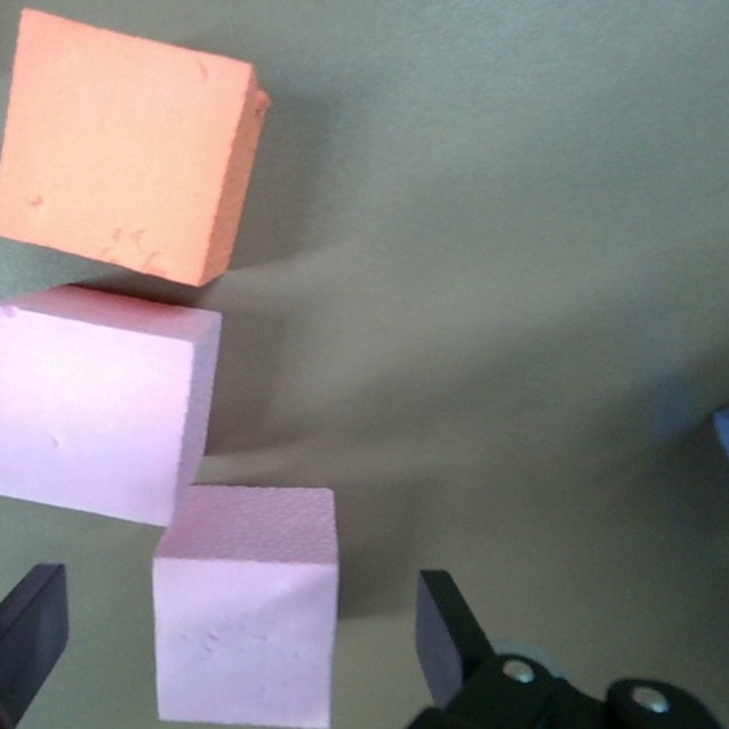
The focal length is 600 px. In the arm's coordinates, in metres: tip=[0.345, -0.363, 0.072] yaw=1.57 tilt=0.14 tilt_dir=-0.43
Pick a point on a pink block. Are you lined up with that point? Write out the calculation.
Pink block: pixel (246, 572)
Spot straight below the gripper: (253, 546)
Offset right in the picture: about -0.002 m
Offset up in the picture: about -0.005 m
Picture right, in the arm's axes = (cos(yaw), sin(yaw)) = (cos(1.57), sin(1.57)) = (0.001, 1.000)
Picture up, in the arm's axes = (-sin(yaw), cos(yaw)) = (-1.000, 0.001)
Move = offset right * picture right + offset up * picture up = -0.002 * (0.001, 1.000) + (-0.005) * (-1.000, 0.001) = (0.005, -0.002) m
New position = tip + move = (0.345, -0.363) + (0.005, -0.002) = (0.350, -0.365) m
Distance to move = sqrt(0.005^2 + (-0.002)^2) = 0.005 m
Lined up (within 0.02 m)? 0.005 < 0.02, so yes
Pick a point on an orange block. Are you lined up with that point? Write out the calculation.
Orange block: pixel (133, 131)
Spot straight below the gripper: (253, 546)
Offset right in the picture: about -0.028 m
Offset up in the picture: about 0.126 m
Picture right, in the arm's axes = (cos(yaw), sin(yaw)) = (cos(1.57), sin(1.57)) = (0.001, 1.000)
Picture up, in the arm's axes = (-sin(yaw), cos(yaw)) = (-1.000, 0.001)
Move = offset right * picture right + offset up * picture up = -0.028 * (0.001, 1.000) + 0.126 * (-1.000, 0.001) = (-0.126, -0.028) m
New position = tip + move = (0.345, -0.363) + (-0.126, -0.028) = (0.219, -0.391) m
Distance to move = sqrt((-0.126)^2 + (-0.028)^2) = 0.129 m
Lined up (within 0.02 m)? 0.129 >= 0.02, so no
